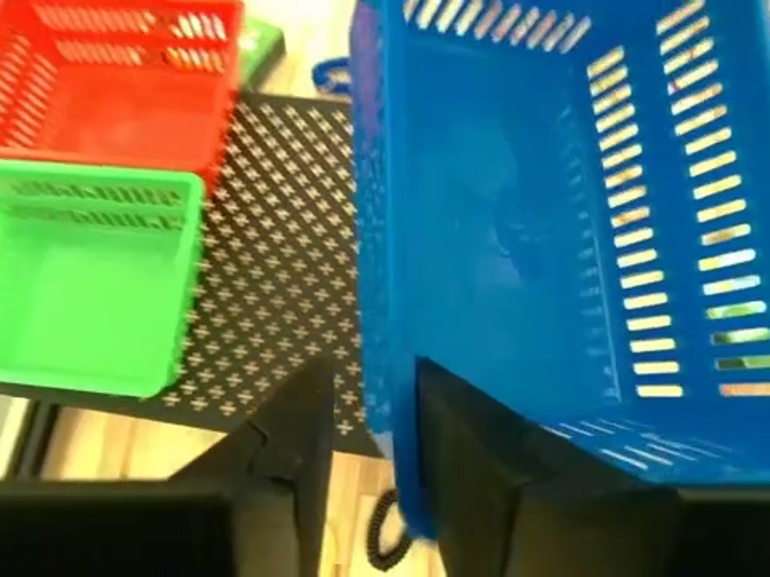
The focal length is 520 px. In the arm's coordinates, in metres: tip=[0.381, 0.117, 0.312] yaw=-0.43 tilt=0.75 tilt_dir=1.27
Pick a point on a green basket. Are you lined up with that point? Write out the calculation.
Green basket: pixel (29, 294)
Where the gripper would land if lowered straight down: (387, 457)
Offset right in the image ~ -0.206 m
Offset up in the image ~ 0.092 m
Image right, in the arm's axes = (cos(yaw), sin(yaw)) = (cos(-0.43), sin(-0.43)) = (0.909, -0.417)
Image up, in the arm's axes = (-sin(yaw), cos(yaw)) = (0.417, 0.909)
Move = offset right * image right + offset up * image up = -0.206 * (0.909, -0.417) + 0.092 * (0.417, 0.909) = (-0.149, 0.170) m
Goal = tip + move = (0.381, 0.117) + (-0.149, 0.170) = (0.232, 0.287) m
Distance to move = sqrt((-0.149)**2 + 0.170**2) = 0.226 m
Lined up (within 0.02 m)? 0.226 >= 0.02, so no
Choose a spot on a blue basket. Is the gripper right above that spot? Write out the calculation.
Blue basket: pixel (594, 262)
Where the gripper would land if lowered straight down: (387, 457)
Offset right in the image ~ 0.079 m
Offset up in the image ~ 0.056 m
Image right, in the arm's axes = (cos(yaw), sin(yaw)) = (cos(-0.43), sin(-0.43)) = (0.909, -0.417)
Image up, in the arm's axes = (-sin(yaw), cos(yaw)) = (0.417, 0.909)
Move = offset right * image right + offset up * image up = 0.079 * (0.909, -0.417) + 0.056 * (0.417, 0.909) = (0.095, 0.018) m
Goal = tip + move = (0.381, 0.117) + (0.095, 0.018) = (0.476, 0.135) m
Distance to move = sqrt(0.095**2 + 0.018**2) = 0.097 m
Lined up (within 0.02 m)? 0.097 >= 0.02, so no
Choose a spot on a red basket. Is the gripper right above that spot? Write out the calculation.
Red basket: pixel (98, 82)
Where the gripper would land if lowered straight down: (387, 457)
Offset right in the image ~ -0.181 m
Offset up in the image ~ 0.241 m
Image right, in the arm's axes = (cos(yaw), sin(yaw)) = (cos(-0.43), sin(-0.43)) = (0.909, -0.417)
Image up, in the arm's axes = (-sin(yaw), cos(yaw)) = (0.417, 0.909)
Move = offset right * image right + offset up * image up = -0.181 * (0.909, -0.417) + 0.241 * (0.417, 0.909) = (-0.064, 0.295) m
Goal = tip + move = (0.381, 0.117) + (-0.064, 0.295) = (0.317, 0.412) m
Distance to move = sqrt((-0.064)**2 + 0.295**2) = 0.302 m
Lined up (within 0.02 m)? 0.302 >= 0.02, so no
